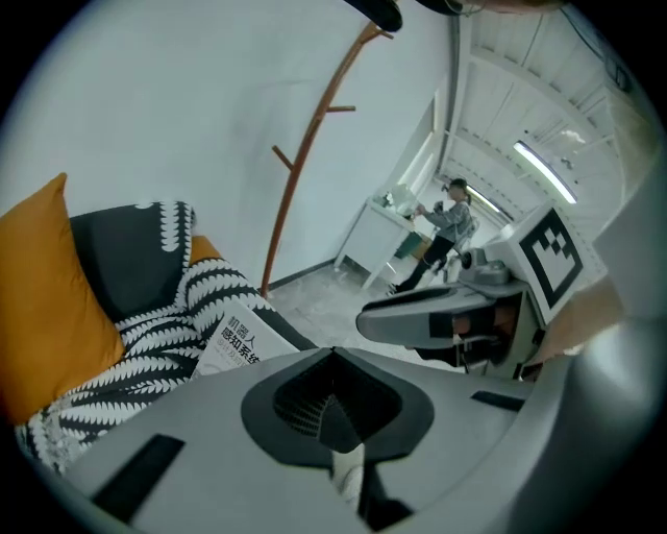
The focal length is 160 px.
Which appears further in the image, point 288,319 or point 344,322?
point 344,322

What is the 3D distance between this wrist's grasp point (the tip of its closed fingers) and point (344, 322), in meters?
1.14

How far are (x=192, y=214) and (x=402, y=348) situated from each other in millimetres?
1586

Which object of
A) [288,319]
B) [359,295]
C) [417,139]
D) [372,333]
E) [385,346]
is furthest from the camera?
[417,139]

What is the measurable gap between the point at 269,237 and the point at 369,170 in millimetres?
926

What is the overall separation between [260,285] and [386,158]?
1.43 metres

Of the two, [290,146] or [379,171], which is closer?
[290,146]

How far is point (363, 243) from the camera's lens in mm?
1597

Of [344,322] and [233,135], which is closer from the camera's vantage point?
[233,135]

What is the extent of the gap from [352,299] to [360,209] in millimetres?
871

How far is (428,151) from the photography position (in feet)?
8.33

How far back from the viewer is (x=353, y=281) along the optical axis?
1743 millimetres

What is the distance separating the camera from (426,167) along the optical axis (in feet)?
10.74

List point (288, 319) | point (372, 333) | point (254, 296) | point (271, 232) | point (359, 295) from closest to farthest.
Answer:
point (372, 333) < point (254, 296) < point (271, 232) < point (288, 319) < point (359, 295)

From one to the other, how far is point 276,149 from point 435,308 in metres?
0.55

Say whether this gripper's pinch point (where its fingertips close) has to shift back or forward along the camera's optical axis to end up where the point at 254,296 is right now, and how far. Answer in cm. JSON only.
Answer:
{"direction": "forward", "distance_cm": 22.1}

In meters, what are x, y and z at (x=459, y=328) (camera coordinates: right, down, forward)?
(0.086, 0.040, 0.086)

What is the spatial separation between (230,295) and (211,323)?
77 mm

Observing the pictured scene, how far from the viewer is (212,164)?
1.118 ft

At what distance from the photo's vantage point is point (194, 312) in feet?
0.98

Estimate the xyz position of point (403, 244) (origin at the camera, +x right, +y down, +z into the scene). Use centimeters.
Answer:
(156.8, -52.9, 323.6)

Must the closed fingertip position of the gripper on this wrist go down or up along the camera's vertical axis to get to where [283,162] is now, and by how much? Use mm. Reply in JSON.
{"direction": "up", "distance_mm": 389}

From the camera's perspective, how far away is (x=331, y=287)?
58.26 inches

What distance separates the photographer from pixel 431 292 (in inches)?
5.91

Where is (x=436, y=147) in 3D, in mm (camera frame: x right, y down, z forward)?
(2455, -2856, 2762)

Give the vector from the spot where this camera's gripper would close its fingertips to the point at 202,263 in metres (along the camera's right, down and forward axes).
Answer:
(-0.336, -0.067, 0.226)

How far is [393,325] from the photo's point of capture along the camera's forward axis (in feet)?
0.35
